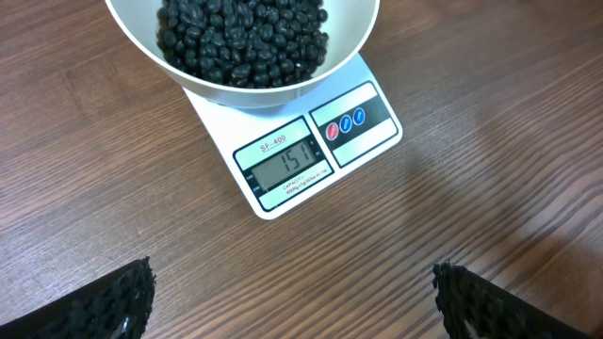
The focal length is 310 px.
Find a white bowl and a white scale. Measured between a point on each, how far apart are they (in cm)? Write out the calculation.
White bowl: pixel (349, 24), depth ≈ 23.1 cm
White scale: pixel (294, 145), depth ≈ 25.4 cm
Difference in the image plane ≈ 9.9 cm
Depth difference = 25.4 - 23.1 = 2.3 cm
Distance = sqrt(difference in the image plane^2 + depth difference^2) = sqrt(9.9^2 + 2.3^2) = 10.2 cm
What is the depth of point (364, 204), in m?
0.276
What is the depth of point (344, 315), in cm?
25.4
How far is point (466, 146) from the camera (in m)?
0.307
